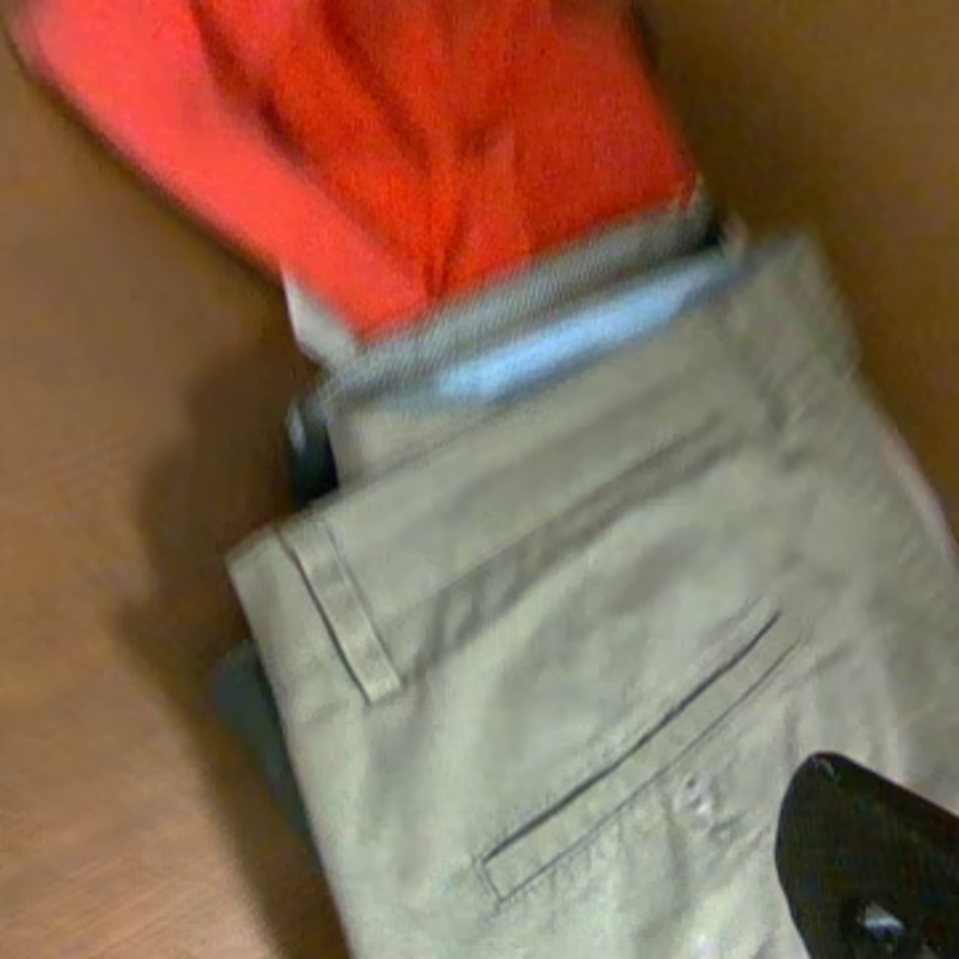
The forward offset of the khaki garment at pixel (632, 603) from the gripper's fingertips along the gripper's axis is 16.1 cm.
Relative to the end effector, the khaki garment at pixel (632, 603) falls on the right.
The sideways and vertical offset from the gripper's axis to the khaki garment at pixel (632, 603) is 7.9 cm right and 7.9 cm down.
